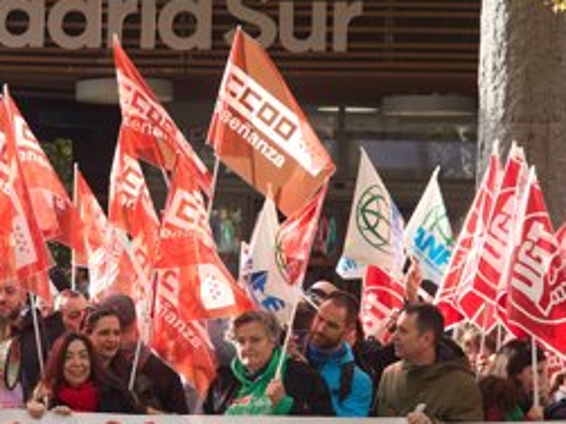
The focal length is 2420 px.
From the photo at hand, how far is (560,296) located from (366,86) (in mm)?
10738

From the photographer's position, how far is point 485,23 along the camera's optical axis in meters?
13.1

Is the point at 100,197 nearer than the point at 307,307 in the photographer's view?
No

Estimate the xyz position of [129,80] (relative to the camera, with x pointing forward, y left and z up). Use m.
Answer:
(12.06, 0.76, 0.66)

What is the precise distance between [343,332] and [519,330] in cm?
79

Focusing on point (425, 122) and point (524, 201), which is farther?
point (425, 122)

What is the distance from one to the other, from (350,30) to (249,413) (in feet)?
35.8

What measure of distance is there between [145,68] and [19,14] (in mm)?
1198

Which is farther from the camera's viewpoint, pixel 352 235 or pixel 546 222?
pixel 352 235

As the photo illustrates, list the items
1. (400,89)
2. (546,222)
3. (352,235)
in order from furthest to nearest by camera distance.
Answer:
1. (400,89)
2. (352,235)
3. (546,222)

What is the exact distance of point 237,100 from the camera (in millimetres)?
11260

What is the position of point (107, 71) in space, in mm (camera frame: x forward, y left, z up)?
(21179, 1539, 1233)

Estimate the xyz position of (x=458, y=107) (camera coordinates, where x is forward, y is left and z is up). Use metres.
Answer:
(21.46, -1.55, 0.92)

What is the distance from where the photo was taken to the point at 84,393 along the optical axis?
10.3 m

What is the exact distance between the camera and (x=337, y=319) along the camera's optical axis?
10.9 meters

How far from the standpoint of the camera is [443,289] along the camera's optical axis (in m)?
12.9

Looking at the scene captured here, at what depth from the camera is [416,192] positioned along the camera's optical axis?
2171 centimetres

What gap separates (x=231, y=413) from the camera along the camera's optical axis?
10426mm

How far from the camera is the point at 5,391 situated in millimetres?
10558

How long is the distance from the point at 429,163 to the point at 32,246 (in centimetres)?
1102

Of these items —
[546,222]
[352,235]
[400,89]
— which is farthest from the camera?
[400,89]

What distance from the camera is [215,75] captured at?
69.4ft

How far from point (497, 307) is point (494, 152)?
5.37ft
